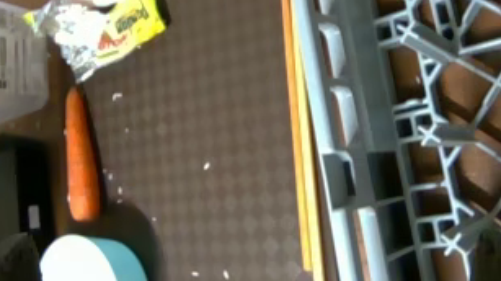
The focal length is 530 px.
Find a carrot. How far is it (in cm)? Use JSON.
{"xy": [82, 169], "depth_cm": 51.4}
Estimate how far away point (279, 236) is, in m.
0.405
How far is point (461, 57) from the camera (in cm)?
33.3
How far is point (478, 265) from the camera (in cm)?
9.7
